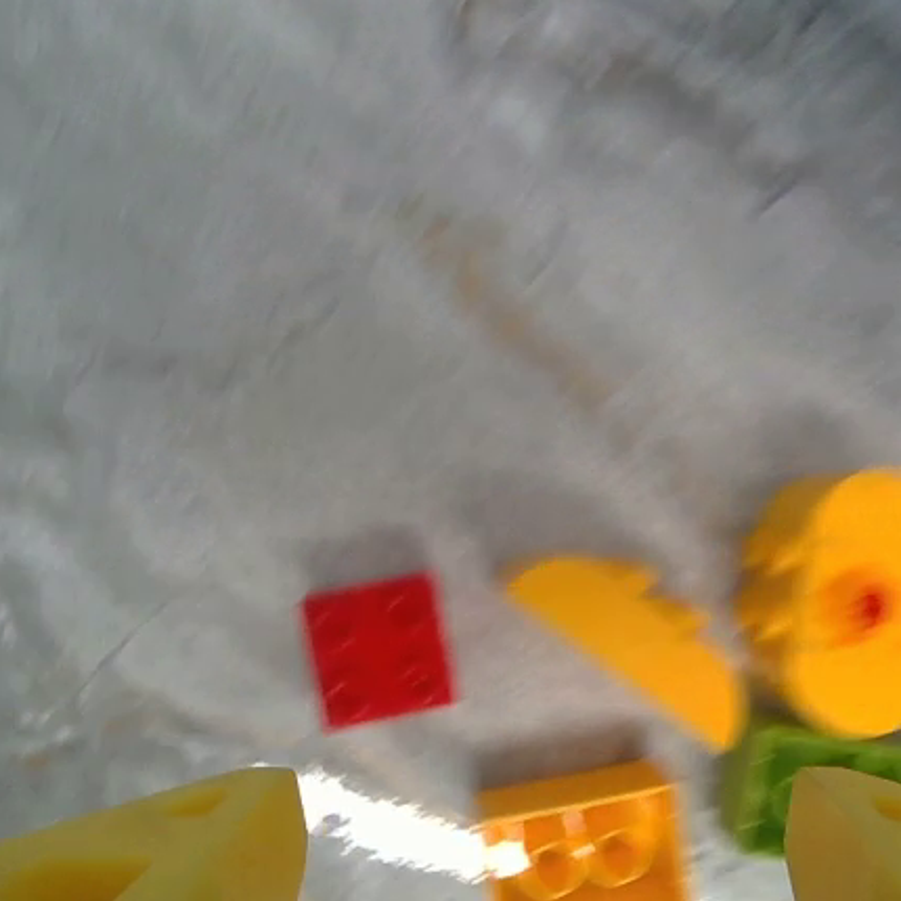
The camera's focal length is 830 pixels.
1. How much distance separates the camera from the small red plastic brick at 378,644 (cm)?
19 centimeters
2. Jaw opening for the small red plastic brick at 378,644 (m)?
0.03 meters
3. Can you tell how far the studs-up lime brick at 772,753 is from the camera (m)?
0.20 meters
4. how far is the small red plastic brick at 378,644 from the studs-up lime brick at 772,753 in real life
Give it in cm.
10 centimeters
